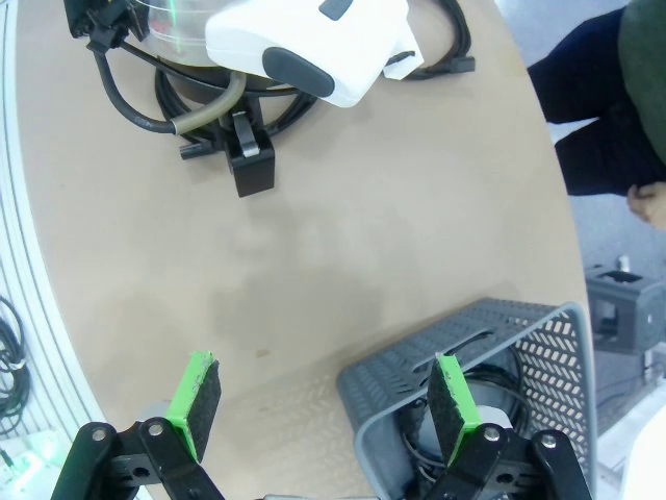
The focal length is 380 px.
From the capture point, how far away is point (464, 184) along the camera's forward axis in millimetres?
382

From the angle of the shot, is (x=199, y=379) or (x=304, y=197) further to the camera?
(x=304, y=197)

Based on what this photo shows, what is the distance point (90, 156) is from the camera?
0.313 metres

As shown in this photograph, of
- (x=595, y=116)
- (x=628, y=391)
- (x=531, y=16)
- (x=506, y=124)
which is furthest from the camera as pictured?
(x=628, y=391)

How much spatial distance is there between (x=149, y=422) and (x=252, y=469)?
1.080ft

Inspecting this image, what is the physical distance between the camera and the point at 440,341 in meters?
0.330

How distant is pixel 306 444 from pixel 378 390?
136 mm

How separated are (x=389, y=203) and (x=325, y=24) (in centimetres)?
25.2

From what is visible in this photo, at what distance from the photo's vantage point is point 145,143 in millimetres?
324

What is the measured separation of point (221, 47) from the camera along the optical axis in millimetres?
129

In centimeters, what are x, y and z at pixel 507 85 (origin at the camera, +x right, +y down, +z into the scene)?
(20.8, -20.7, 38.9)

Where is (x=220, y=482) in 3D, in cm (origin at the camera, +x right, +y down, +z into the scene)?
(-12.5, 24.6, 35.1)

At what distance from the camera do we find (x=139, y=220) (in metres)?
0.327

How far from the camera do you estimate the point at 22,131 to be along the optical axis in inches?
11.57

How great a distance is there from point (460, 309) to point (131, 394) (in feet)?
1.172

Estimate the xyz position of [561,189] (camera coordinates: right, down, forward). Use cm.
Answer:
(28.4, -8.7, 40.7)

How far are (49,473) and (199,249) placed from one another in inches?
19.75

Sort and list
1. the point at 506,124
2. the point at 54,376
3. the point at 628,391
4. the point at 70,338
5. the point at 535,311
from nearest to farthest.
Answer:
the point at 535,311 < the point at 70,338 < the point at 506,124 < the point at 54,376 < the point at 628,391

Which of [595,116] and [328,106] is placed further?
[595,116]

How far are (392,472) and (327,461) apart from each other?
0.253 ft

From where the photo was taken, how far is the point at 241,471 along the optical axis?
355mm

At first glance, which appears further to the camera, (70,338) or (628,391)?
(628,391)

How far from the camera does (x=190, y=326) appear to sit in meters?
0.340
